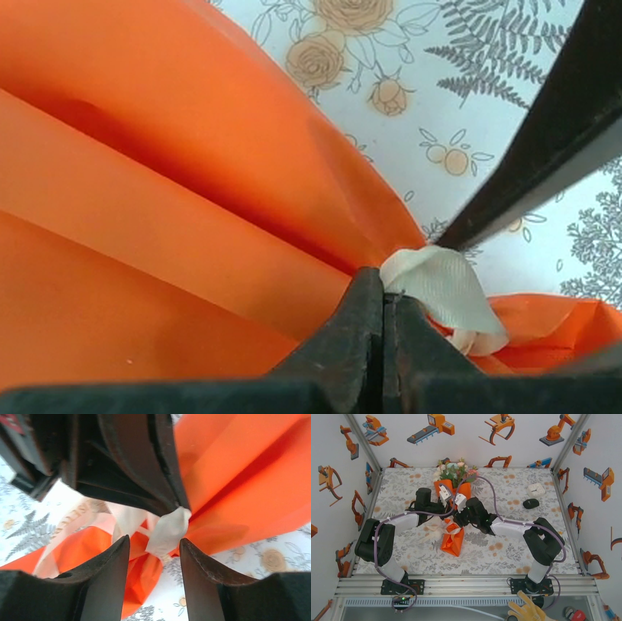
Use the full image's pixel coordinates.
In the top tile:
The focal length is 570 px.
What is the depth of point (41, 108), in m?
0.17
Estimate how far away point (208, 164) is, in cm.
17.4
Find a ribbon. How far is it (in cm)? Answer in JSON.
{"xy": [445, 291], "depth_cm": 13.4}
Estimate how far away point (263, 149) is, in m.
0.18
